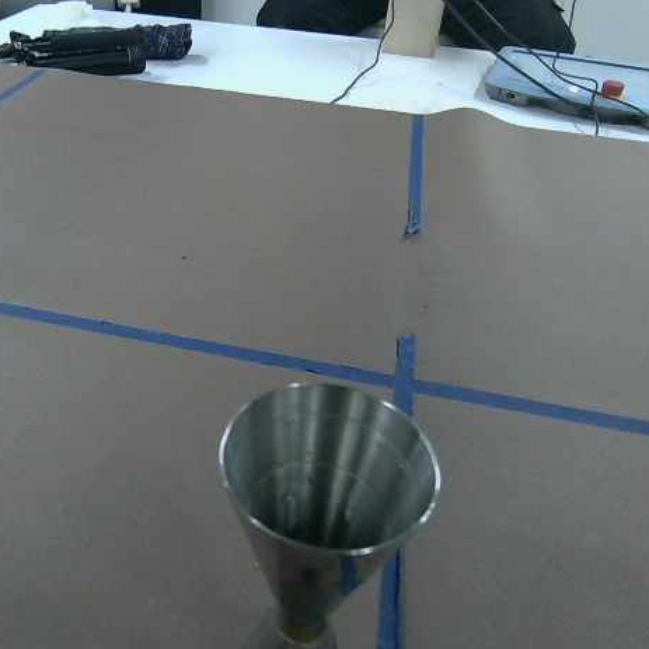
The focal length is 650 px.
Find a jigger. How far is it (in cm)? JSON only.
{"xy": [330, 473], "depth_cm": 16.5}
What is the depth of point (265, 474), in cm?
16.4
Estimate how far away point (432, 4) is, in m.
1.12
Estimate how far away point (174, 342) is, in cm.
35.3
